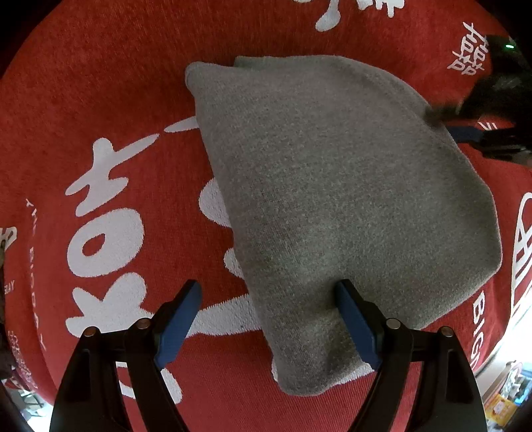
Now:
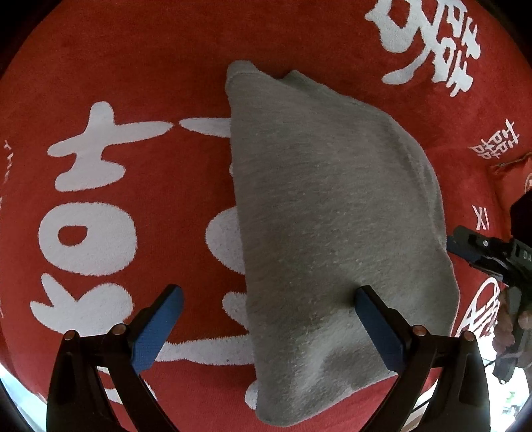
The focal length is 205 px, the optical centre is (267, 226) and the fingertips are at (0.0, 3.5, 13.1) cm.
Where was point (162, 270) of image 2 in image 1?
[165, 247]
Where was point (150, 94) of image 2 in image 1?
[134, 119]
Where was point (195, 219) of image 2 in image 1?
[187, 196]
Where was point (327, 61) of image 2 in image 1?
[256, 37]
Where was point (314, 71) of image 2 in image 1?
[251, 49]
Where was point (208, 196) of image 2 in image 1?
[195, 175]
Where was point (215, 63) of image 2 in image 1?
[172, 77]
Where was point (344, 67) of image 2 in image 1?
[273, 35]
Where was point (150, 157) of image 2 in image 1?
[145, 163]
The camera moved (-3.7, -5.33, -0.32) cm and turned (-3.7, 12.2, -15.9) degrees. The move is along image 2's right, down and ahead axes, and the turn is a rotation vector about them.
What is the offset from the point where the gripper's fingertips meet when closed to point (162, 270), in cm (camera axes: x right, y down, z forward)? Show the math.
In image 1: (165, 247)
Lens distortion: too large to triangulate
Depth by eye ~ 13.7 cm
Right of the camera ~ -7.9 cm
Down from the camera ~ 3.4 cm
From the fingertips = (right, down, depth) - fingertips = (-7.9, 3.4, 13.7) - (0.0, 3.5, 13.1) = (-7.9, -0.1, 0.6) cm
Between the fingers? no
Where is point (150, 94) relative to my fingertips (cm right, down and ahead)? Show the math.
In image 1: (134, 119)
Lens distortion: too large to triangulate
Depth by eye ~ 13.9 cm
Right of the camera ~ -11.0 cm
Down from the camera ~ -12.4 cm
From the fingertips = (right, down, depth) - fingertips = (-11.0, -12.4, 13.9) - (0.0, 3.5, 13.1) = (-11.0, -15.9, 0.8) cm
Between the fingers? no
